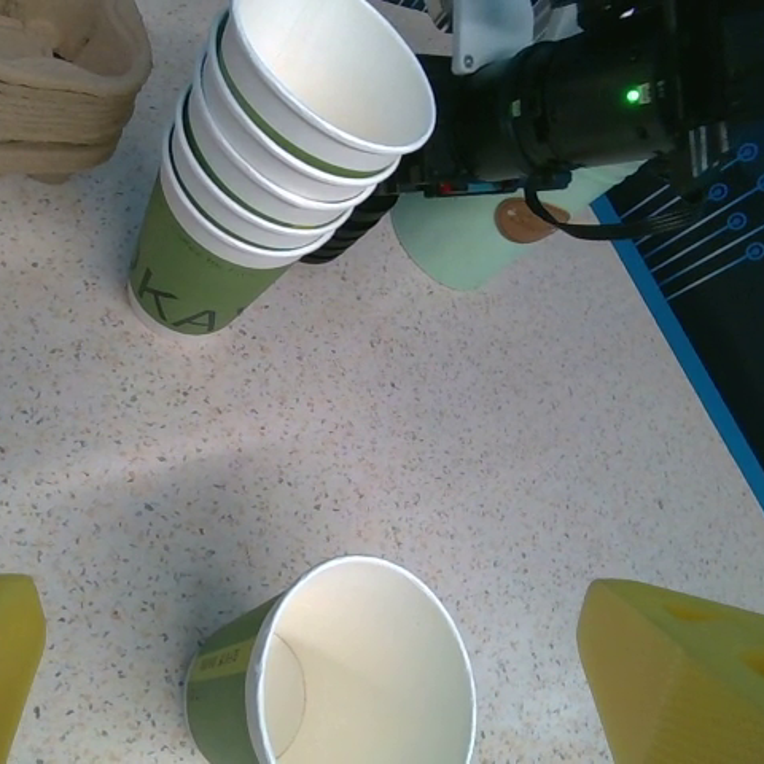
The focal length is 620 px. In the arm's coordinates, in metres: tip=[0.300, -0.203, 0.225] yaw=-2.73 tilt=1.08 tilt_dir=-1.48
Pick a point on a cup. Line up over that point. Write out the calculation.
Cup: pixel (320, 72)
Where the gripper would land: (52, 684)
Error right in the picture: about 0.037 m
Error up in the picture: about 0.232 m
Picture right, in the arm's axes = (cos(yaw), sin(yaw)) = (cos(-2.73), sin(-2.73)) = (-0.916, -0.400)
Picture up, in the arm's axes = (-sin(yaw), cos(yaw)) = (0.400, -0.916)
Move = error right * picture right + error up * picture up = 0.037 * (-0.916, -0.400) + 0.232 * (0.400, -0.916) = (0.059, -0.227) m
New position = tip + move = (0.300, -0.203) + (0.059, -0.227) = (0.359, -0.430) m
Length of the move = sqrt(0.059^2 + (-0.227)^2) = 0.235 m
Lined up before the move (within 0.02 m)? 0.235 >= 0.02, so no
